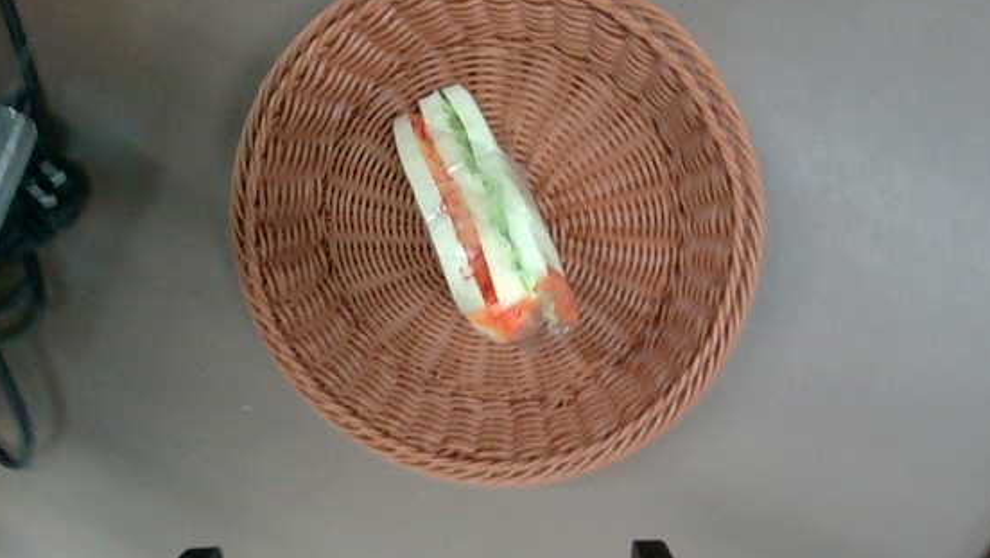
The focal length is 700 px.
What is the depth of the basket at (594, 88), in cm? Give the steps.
True size ≈ 28.9 cm
Opposite edges: (234, 217), (761, 217)
Size in pixels = 761 − 234 = 527 px
Distance = focal length × true size ÷ size in pixels = 700 × 28.9 ÷ 527 = 38.4 cm
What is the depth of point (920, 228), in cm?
41.6
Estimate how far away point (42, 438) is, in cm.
50.0
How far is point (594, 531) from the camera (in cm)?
48.6
